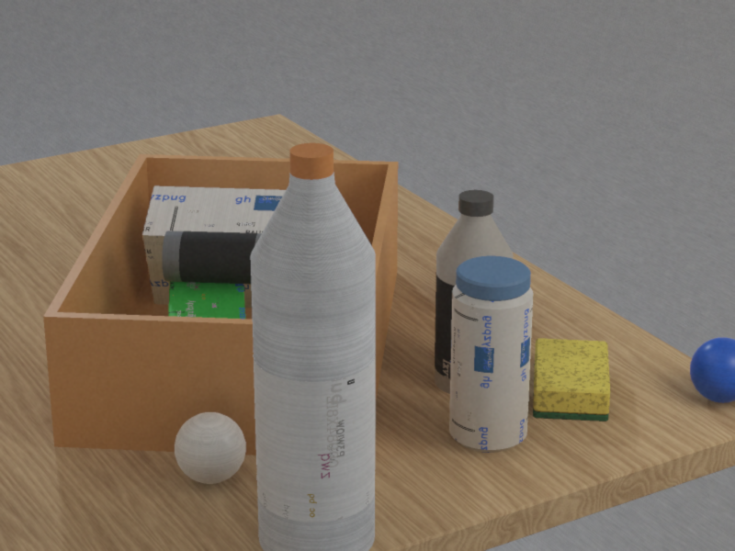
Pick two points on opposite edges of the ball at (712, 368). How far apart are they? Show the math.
Real size ≈ 5.3 cm
Opposite edges: (712, 339), (712, 400)
Apparent size = 400 − 339 = 61 px
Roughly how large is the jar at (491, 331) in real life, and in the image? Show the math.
Real size ≈ 16.1 cm
Opposite edges: (488, 452), (493, 256)
Apparent size = √((493 − 488)² + (452 − 256)²) = 196 px
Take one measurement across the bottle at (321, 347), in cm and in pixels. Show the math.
Real size ≈ 8.5 cm
Opposite edges: (254, 347), (374, 347)
Apparent size = 374 − 254 = 120 px
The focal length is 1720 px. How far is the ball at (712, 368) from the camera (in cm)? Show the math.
Distance from the camera = focal length × real size / apparent size = 1720 × 5.3 / 61 = 149.4 cm
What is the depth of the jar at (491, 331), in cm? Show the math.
Distance from the camera = focal length × real size / apparent size = 1720 × 16.1 / 196 = 141.3 cm
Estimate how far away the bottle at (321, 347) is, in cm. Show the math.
Distance from the camera = focal length × real size / apparent size = 1720 × 8.5 / 120 = 121.8 cm
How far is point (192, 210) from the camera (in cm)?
163.6
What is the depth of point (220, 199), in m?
1.645
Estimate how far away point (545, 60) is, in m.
5.107
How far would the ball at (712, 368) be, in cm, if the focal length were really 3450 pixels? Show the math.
Distance from the camera = focal length × real size / apparent size = 3450 × 5.3 / 61 = 299.8 cm
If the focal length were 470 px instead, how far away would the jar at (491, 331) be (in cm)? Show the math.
Distance from the camera = focal length × real size / apparent size = 470 × 16.1 / 196 = 38.6 cm
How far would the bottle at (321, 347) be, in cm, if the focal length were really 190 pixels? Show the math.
Distance from the camera = focal length × real size / apparent size = 190 × 8.5 / 120 = 13.5 cm
